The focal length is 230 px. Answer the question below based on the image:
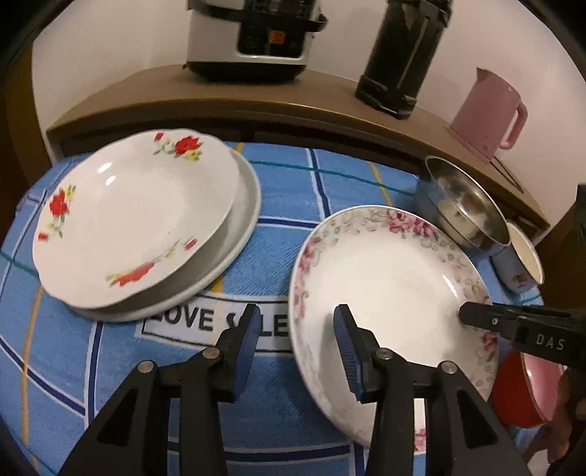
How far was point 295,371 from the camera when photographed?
112mm

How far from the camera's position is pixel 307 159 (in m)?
0.231

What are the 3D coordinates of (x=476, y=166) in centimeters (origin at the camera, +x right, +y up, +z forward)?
(35.3, 16.7, 30.9)

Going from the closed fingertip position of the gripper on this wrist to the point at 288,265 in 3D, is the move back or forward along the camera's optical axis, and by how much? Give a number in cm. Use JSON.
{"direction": "forward", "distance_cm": 2.0}

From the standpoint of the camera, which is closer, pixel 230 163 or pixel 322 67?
pixel 230 163

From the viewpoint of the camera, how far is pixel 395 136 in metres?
0.260

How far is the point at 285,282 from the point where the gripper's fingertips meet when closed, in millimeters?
21

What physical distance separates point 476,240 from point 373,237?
0.320 feet

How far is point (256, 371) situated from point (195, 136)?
0.192 m

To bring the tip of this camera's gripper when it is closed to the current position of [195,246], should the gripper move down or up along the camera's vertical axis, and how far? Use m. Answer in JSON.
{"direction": "up", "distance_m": 0.037}

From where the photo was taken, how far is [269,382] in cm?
10.6

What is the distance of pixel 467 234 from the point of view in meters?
0.149

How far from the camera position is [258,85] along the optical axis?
0.261m

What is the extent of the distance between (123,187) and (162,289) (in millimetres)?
119

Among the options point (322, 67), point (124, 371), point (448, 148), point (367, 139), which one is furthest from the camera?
point (322, 67)

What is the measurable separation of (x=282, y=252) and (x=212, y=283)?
52mm

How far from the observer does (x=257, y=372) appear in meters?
0.107

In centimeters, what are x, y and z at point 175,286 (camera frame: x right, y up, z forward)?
(-6.9, -2.0, 11.4)

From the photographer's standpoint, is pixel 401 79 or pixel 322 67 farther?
pixel 322 67

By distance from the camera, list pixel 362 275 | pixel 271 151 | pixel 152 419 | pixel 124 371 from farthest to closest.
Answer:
pixel 271 151
pixel 362 275
pixel 124 371
pixel 152 419

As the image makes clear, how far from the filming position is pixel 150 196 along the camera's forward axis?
155 millimetres

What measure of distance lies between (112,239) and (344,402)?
0.617ft

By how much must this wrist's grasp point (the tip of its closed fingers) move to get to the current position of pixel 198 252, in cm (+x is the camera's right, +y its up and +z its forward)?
(-6.1, 3.4, 0.2)

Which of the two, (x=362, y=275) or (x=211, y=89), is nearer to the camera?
(x=362, y=275)

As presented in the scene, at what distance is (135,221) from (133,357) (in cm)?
10.1

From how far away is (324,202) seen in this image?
19.4 centimetres

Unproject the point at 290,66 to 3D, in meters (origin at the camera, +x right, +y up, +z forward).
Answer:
(-0.008, 0.279, 0.254)
